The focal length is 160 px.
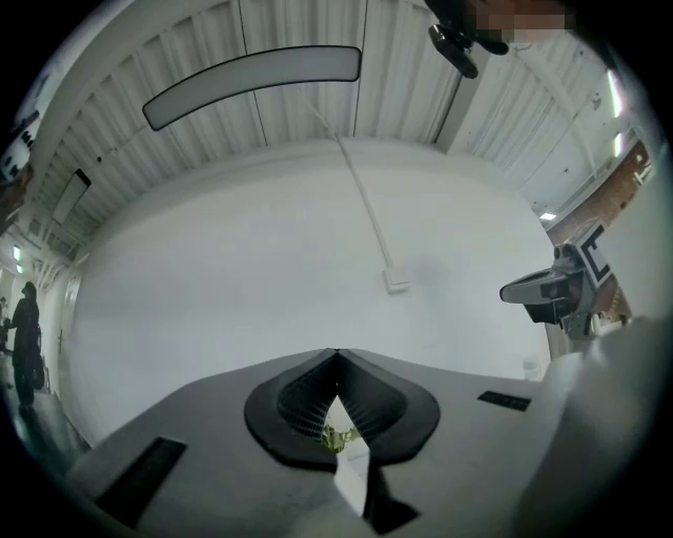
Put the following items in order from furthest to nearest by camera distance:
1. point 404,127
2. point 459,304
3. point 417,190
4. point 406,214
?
1. point 404,127
2. point 417,190
3. point 406,214
4. point 459,304

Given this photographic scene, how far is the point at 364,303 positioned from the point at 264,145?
1.432m

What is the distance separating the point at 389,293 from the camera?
23.01 inches

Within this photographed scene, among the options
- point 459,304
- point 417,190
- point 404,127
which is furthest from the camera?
point 404,127

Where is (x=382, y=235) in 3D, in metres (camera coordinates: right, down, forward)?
(0.205, -0.149, 0.689)

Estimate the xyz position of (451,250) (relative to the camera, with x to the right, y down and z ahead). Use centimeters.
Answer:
(56.1, -9.0, 67.4)

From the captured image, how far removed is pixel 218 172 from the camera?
918 millimetres

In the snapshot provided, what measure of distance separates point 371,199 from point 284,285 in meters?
0.612

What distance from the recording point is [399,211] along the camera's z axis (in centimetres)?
75.8

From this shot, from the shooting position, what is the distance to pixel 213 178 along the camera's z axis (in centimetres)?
89.2

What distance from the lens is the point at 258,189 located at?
2.671ft

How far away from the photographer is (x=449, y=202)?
2.691 feet

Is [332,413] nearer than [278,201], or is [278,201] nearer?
[332,413]

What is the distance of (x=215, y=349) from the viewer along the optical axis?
1.566ft

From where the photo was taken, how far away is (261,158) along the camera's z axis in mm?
971

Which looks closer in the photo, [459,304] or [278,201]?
[459,304]

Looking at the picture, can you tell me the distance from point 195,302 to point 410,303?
2.937 feet

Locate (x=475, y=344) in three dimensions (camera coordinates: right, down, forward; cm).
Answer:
(57.5, 31.2, 49.4)

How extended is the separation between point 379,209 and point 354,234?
0.210 meters

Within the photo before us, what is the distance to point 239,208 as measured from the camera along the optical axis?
75.4 cm

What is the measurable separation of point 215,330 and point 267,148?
1317mm

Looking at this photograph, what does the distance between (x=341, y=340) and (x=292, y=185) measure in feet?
2.720

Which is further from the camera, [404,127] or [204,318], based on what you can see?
[404,127]
